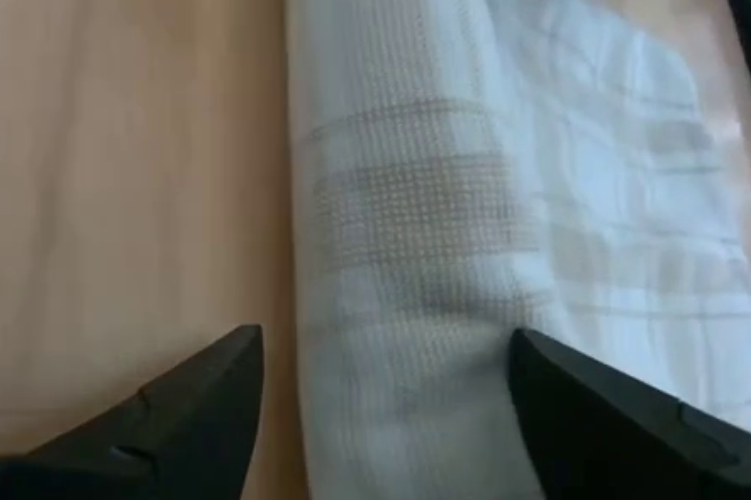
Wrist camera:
Prompt: Under 2 centimetres from my fingertips to the cloth at (509, 204)?
Response: No

